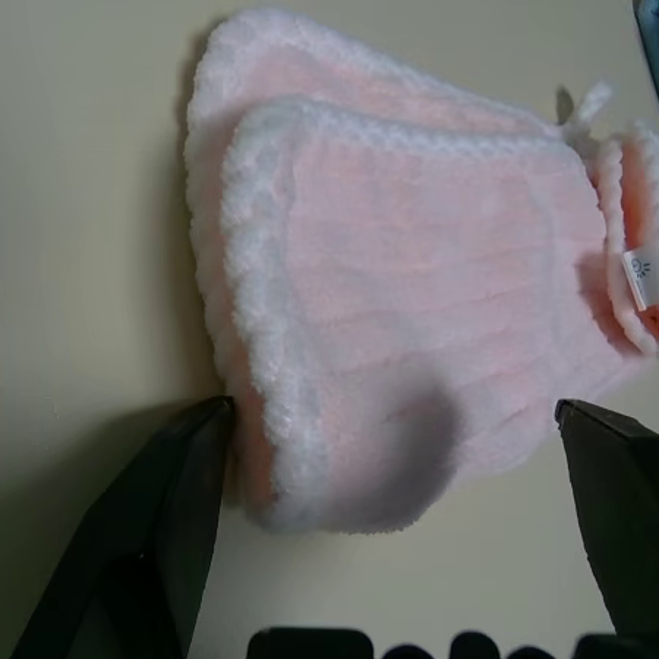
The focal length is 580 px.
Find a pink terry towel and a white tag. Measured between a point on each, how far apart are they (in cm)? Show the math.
Pink terry towel: at (413, 245), depth ≈ 17.0 cm
White tag: at (643, 262), depth ≈ 24.6 cm
Difference across the image ≈ 10.8 cm
Depth difference = 24.6 - 17.0 = 7.6 cm
Distance = √(difference across the image² + depth difference²) = √(10.8² + 7.6²) = 13.2 cm
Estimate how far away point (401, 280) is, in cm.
16.4
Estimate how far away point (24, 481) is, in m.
0.10
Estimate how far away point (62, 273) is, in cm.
10.4
